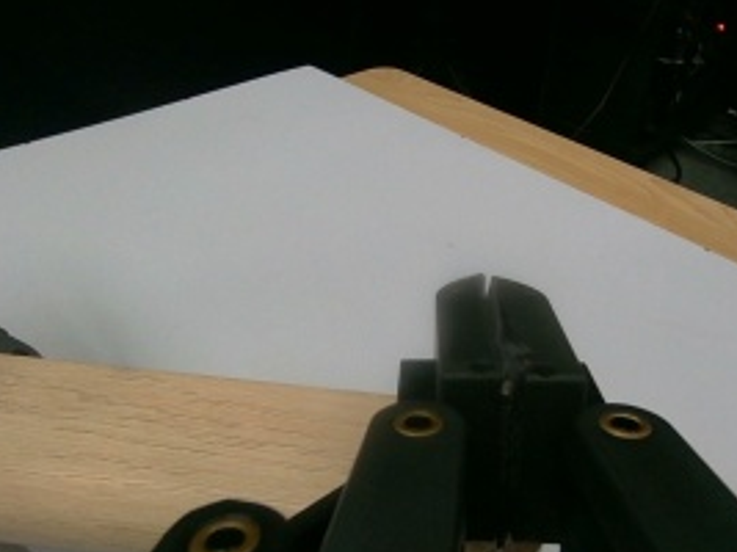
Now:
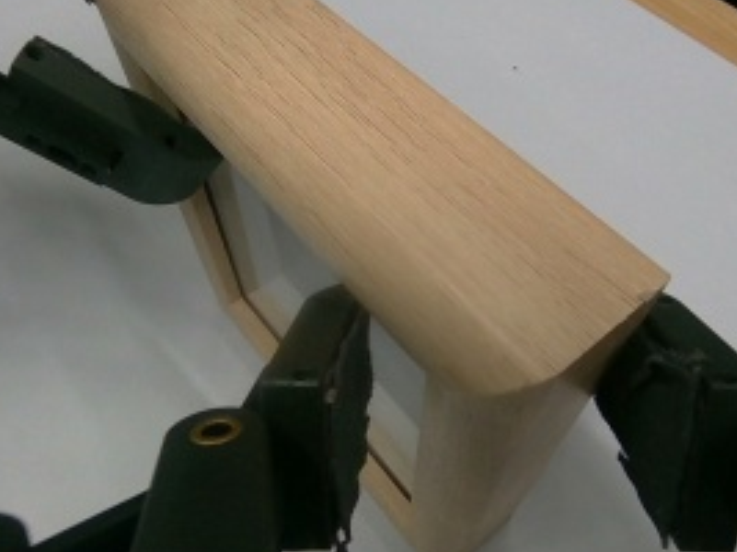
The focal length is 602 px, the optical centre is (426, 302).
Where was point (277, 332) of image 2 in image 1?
hidden
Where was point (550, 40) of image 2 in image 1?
[477, 216]
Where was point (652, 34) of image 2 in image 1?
[565, 200]
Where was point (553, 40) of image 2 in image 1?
[479, 216]
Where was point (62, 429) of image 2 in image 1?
out of view
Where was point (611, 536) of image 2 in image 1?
out of view
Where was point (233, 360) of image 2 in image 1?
out of view
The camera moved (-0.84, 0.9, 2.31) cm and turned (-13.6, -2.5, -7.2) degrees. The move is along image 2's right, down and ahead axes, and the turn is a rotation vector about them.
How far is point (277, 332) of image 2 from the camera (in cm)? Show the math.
Match in image 1: hidden, so can't triangulate
Depth ≈ 18.7 cm
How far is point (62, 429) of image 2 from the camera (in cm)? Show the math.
Match in image 1: out of view, so can't triangulate
Depth ≈ 18.2 cm
